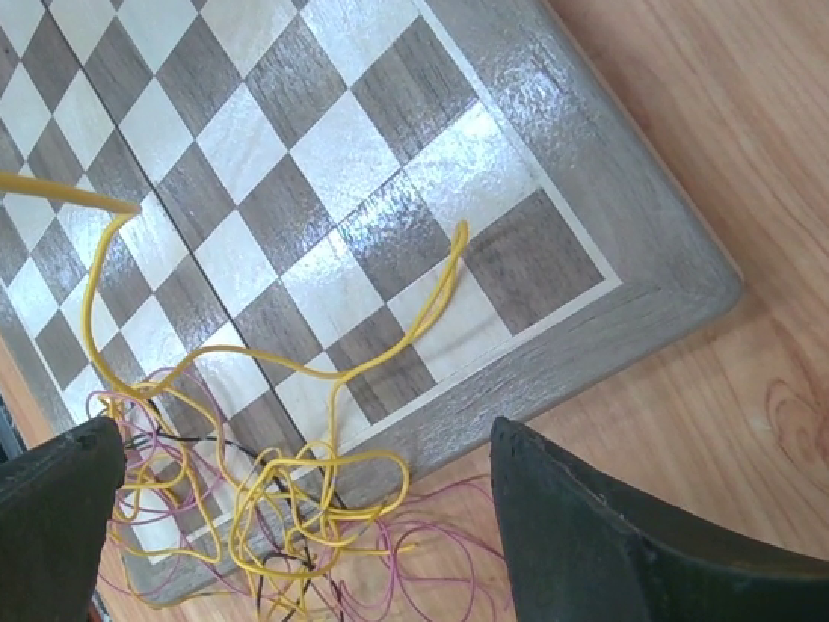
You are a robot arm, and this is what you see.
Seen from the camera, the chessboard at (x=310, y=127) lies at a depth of 21.2cm.
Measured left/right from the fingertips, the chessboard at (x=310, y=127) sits 0.1cm to the right.
